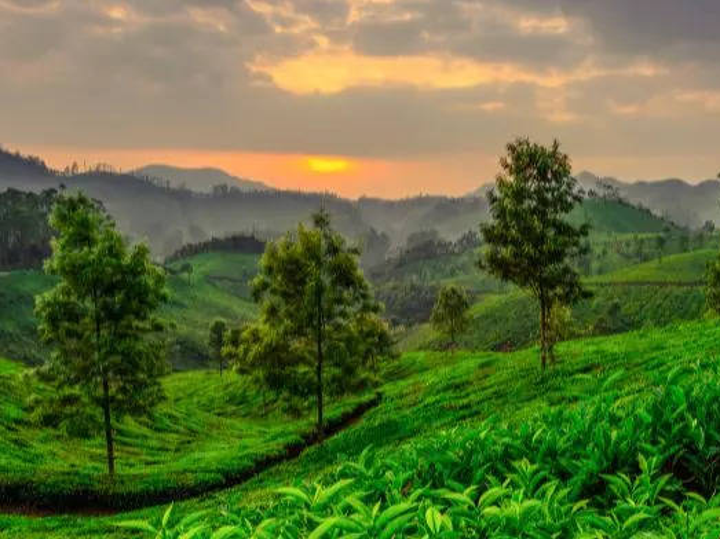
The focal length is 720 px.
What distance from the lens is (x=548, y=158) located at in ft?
109

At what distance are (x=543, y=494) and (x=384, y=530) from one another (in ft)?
4.70

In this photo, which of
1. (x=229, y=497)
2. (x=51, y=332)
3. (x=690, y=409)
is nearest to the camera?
(x=690, y=409)

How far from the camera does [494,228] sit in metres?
34.4

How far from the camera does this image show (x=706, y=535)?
329 centimetres

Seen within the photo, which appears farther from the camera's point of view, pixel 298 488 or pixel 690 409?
pixel 690 409

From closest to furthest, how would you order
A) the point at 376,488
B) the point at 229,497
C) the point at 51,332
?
the point at 376,488
the point at 229,497
the point at 51,332

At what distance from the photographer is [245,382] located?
38.6 m

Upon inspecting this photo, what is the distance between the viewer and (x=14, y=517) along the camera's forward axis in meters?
25.9

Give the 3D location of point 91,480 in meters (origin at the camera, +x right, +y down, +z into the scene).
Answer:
(-11.41, 9.22, 31.62)

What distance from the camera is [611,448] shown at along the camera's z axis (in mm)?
5292

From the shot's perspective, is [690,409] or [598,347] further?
[598,347]

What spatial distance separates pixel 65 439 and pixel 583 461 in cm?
4354

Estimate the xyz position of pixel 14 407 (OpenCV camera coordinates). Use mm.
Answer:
(-21078, 8732, 46046)

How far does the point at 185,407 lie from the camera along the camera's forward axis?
65052 mm

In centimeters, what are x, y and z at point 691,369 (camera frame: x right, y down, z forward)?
(476, 144, 987)

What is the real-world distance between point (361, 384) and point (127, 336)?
39.5 ft

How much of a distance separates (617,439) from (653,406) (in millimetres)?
940

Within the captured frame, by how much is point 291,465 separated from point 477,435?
80.4 ft

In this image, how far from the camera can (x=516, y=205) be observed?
33747mm

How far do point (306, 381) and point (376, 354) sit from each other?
5.23 meters

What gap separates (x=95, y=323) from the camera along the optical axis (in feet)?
98.8

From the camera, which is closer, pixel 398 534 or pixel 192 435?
pixel 398 534
